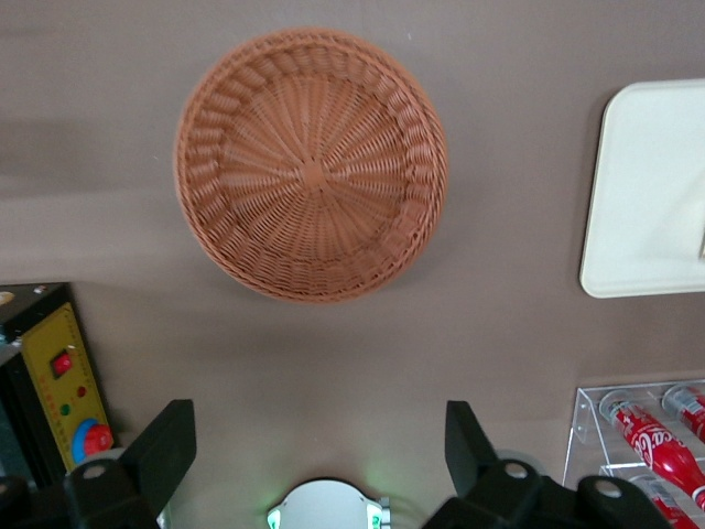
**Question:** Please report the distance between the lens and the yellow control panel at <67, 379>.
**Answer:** 52.9 cm

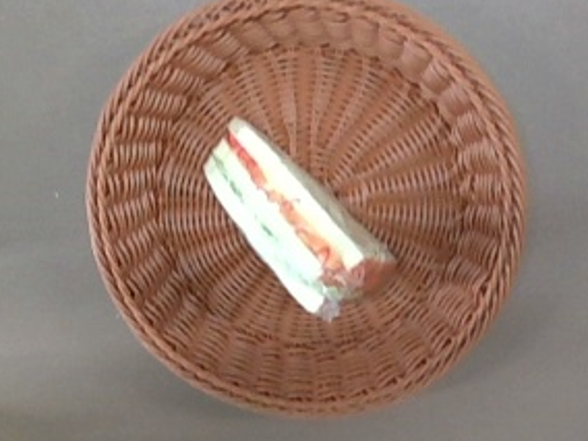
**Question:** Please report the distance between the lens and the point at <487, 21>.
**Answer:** 56.2 cm

